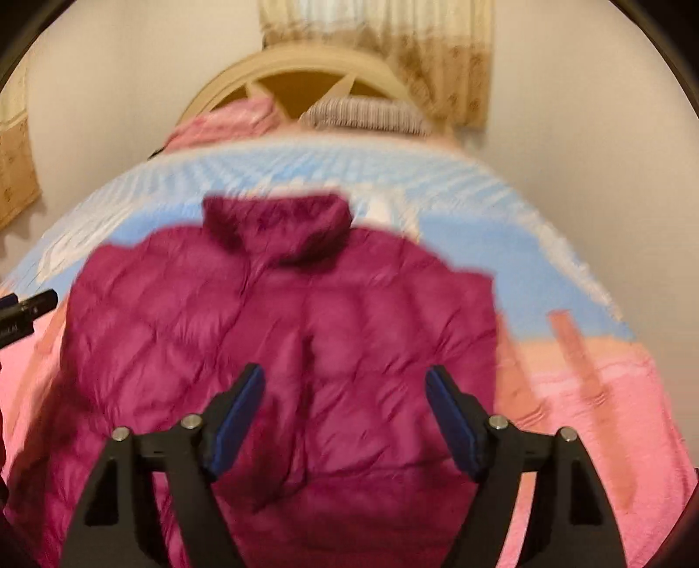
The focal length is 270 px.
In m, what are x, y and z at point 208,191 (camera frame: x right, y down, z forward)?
(-0.297, -0.237, 0.512)

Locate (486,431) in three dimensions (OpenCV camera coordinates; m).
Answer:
(0.044, 0.041, 0.065)

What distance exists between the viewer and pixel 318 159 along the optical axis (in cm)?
68.2

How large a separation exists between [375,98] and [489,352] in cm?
157.5

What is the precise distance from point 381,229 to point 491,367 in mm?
212

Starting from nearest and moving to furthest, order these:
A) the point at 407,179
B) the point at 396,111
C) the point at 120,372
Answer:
the point at 120,372 → the point at 407,179 → the point at 396,111

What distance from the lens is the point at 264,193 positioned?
48.5 cm

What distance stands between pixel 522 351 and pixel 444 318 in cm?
11.1

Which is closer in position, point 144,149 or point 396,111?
point 396,111

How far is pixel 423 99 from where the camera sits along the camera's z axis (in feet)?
3.886

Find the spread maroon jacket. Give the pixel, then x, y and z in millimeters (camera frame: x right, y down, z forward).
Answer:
(280, 332), at (-47, 28, 204)

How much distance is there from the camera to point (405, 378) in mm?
182

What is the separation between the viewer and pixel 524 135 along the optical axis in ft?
3.971

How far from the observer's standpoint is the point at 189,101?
1.243 meters

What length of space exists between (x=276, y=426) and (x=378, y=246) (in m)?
0.224

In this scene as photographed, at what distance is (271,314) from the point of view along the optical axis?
0.226 meters

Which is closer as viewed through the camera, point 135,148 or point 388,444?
point 388,444

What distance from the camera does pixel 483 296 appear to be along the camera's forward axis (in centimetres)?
21.7
